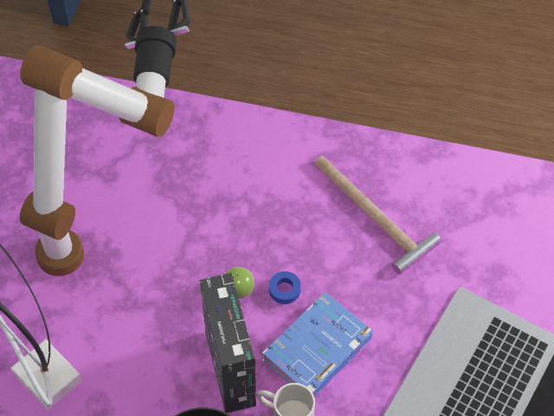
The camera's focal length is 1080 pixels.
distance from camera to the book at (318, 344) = 200 cm
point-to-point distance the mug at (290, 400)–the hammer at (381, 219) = 42 cm
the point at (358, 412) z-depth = 196 cm
